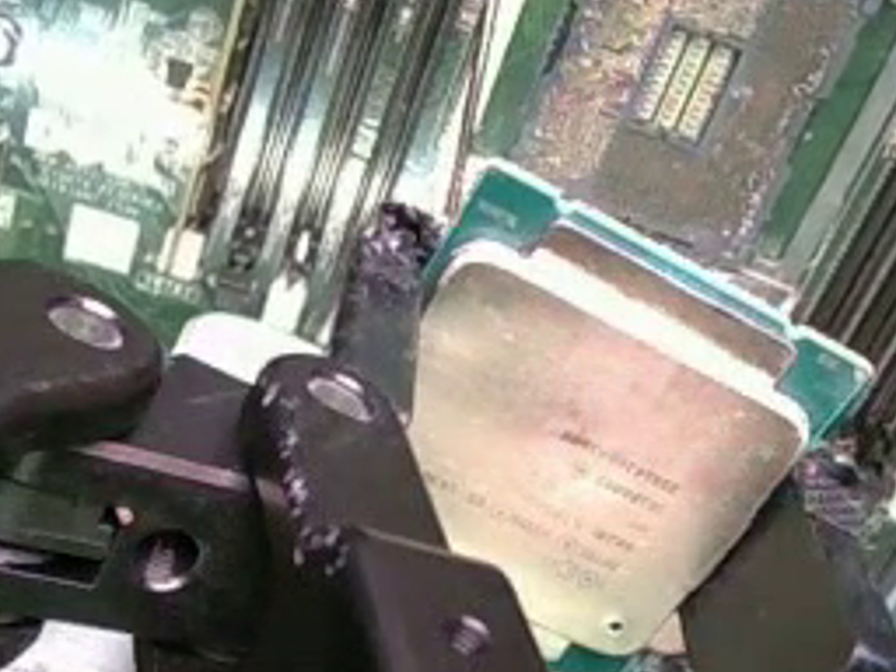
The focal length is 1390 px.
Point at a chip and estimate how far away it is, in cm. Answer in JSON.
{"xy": [712, 33], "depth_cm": 24.8}
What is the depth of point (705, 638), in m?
0.150
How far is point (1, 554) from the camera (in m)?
0.102
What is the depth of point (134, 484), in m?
0.104
